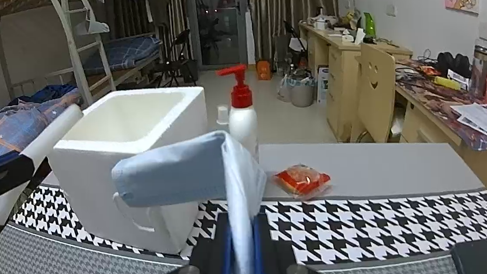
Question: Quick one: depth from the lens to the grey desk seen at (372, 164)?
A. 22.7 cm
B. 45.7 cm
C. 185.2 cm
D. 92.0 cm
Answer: B. 45.7 cm

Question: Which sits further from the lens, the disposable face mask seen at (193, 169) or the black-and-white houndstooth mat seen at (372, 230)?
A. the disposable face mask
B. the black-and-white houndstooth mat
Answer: B. the black-and-white houndstooth mat

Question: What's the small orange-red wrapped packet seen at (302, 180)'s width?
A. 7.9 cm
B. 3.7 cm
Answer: A. 7.9 cm

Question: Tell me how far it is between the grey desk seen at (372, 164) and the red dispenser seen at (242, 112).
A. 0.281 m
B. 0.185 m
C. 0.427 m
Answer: A. 0.281 m

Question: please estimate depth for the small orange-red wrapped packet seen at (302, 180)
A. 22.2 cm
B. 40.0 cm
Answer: B. 40.0 cm

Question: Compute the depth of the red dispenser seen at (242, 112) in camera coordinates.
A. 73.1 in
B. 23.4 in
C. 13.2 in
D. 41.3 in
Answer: C. 13.2 in

